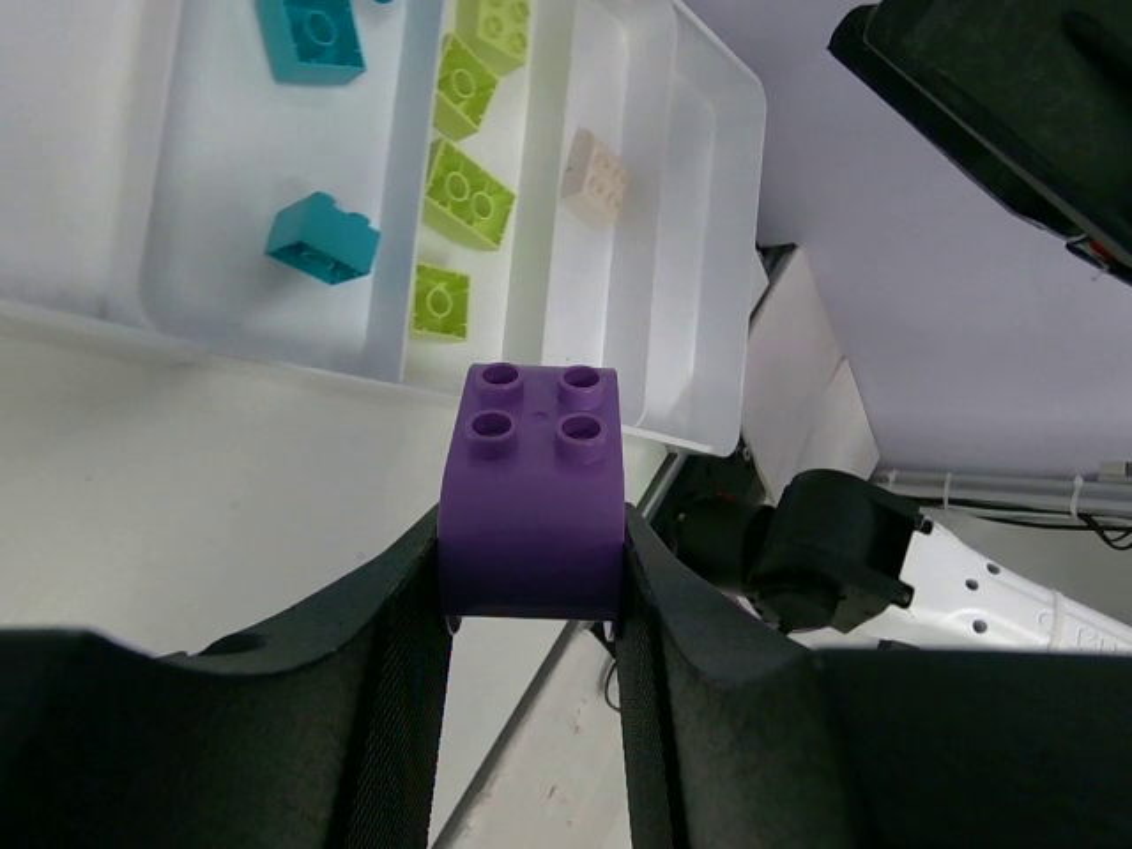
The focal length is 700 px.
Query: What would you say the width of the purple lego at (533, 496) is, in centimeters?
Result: about 3.1 cm
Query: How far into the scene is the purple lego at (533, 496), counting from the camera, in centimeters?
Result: about 11.7 cm
